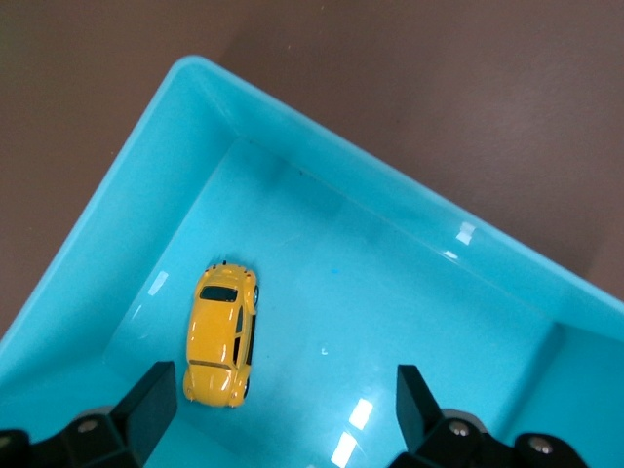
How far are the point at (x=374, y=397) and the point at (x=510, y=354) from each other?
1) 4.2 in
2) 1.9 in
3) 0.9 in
1
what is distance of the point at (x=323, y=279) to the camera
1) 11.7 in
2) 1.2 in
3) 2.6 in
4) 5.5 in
1
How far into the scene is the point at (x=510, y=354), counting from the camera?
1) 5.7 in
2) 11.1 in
2
